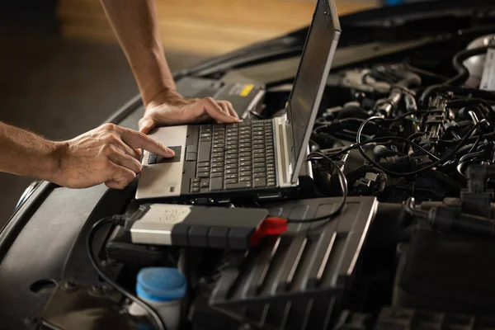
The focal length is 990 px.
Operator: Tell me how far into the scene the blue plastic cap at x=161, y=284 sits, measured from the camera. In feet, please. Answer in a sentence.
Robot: The blue plastic cap at x=161, y=284 sits about 3.8 feet away.
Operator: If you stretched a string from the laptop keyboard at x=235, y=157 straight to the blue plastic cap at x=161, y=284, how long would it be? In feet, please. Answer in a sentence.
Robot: I get 1.0 feet.
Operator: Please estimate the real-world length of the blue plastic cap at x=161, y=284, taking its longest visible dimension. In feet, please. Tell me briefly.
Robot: 0.2 feet end to end.
